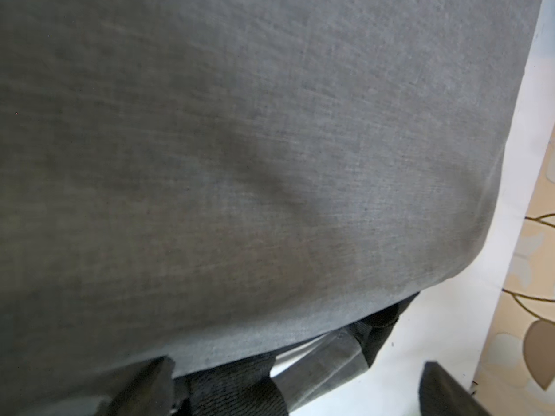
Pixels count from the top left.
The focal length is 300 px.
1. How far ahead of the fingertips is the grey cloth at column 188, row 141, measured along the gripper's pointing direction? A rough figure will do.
Approximately 12 millimeters
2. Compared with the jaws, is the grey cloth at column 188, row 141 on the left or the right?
Left
